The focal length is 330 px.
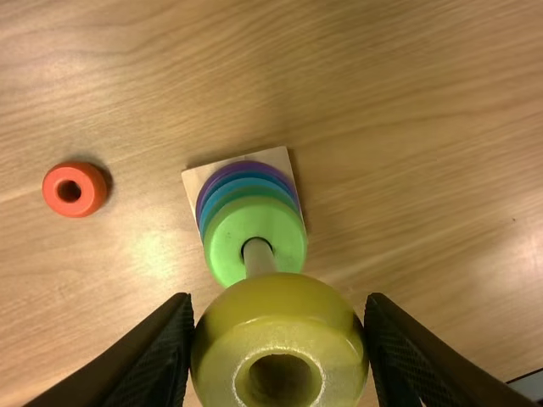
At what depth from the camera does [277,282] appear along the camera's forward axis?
8.7cm

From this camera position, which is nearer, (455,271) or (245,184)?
(245,184)

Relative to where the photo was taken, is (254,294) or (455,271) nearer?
(254,294)

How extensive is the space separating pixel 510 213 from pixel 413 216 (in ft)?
0.327

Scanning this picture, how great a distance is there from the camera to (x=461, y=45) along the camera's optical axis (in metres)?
0.280

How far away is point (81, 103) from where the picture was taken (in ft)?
0.829

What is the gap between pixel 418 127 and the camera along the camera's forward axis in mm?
289

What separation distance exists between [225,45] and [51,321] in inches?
10.76

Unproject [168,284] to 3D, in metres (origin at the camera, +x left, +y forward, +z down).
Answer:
(0.092, 0.288, 0.072)

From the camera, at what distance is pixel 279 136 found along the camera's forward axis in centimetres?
27.6

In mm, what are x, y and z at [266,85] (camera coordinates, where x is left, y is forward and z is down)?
(6, 267, -94)

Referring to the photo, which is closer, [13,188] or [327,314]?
[327,314]

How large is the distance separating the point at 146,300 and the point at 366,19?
0.300 meters

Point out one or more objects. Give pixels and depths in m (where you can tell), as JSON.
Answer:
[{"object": "peg", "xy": [260, 260], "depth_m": 0.142}, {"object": "yellow ring", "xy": [242, 335]}]

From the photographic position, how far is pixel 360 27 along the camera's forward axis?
267 mm

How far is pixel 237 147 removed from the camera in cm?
27.3

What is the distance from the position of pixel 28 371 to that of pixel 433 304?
376mm

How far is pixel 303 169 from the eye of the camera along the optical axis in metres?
0.283
